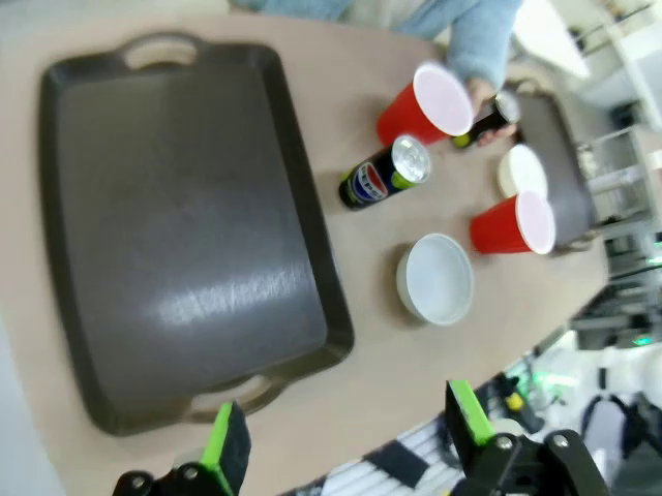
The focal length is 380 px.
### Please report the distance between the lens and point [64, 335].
Roughly 28.6 cm from the viewpoint.

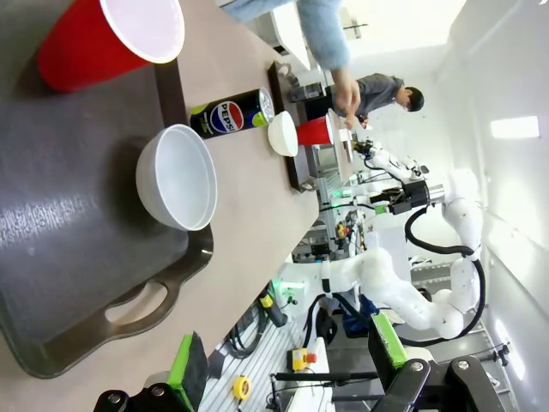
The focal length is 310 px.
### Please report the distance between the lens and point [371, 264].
Roughly 98.1 cm from the viewpoint.

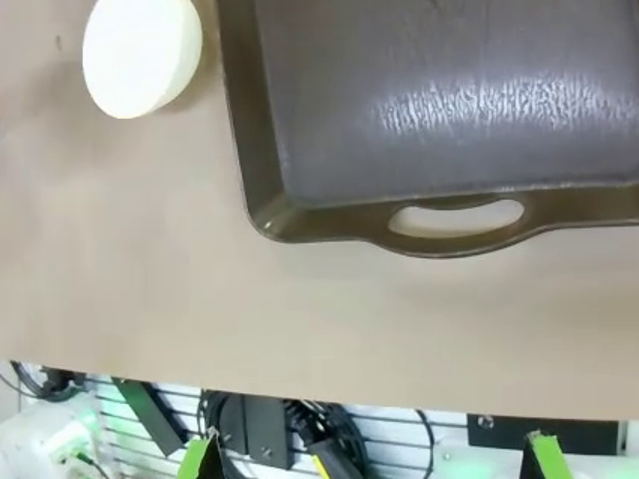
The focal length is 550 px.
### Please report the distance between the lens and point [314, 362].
Roughly 41.4 cm from the viewpoint.

